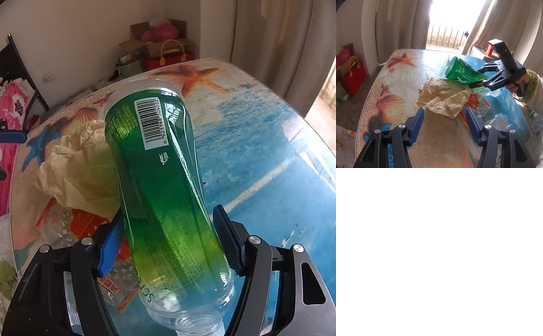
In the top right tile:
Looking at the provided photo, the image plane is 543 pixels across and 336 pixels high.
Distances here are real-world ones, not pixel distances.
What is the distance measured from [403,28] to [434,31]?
1.216m

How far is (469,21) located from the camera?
1.525 m

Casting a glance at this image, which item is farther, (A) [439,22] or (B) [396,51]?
(A) [439,22]

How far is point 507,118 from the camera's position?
225 millimetres

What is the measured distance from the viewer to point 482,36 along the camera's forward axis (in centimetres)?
99.7

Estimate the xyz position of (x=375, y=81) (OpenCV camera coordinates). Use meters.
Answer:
(-0.221, -0.011, 0.245)

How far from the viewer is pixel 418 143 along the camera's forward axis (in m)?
0.147

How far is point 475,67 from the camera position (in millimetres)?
445

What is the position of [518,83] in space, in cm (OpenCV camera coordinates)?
(22.0, -0.4, 17.1)

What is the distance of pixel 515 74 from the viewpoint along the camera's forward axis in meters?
0.140

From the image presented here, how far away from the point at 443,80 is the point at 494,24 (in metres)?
1.240

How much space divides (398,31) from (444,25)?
4.267 feet

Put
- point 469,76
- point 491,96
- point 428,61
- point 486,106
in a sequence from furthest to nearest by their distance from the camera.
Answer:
point 428,61
point 491,96
point 486,106
point 469,76

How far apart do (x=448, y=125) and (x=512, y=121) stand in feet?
0.823

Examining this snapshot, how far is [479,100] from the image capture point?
9.49 inches

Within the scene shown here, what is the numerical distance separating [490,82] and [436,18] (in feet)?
6.816

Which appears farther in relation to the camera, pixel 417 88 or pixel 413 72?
pixel 413 72

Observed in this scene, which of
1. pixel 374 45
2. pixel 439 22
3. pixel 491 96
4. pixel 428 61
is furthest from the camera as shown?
pixel 439 22

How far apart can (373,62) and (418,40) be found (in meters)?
0.678

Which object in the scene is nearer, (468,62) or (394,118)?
(394,118)

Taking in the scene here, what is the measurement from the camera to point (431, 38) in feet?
6.454

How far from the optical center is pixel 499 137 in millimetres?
55

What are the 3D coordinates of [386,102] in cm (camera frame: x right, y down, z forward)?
(-14.4, 4.7, 20.2)
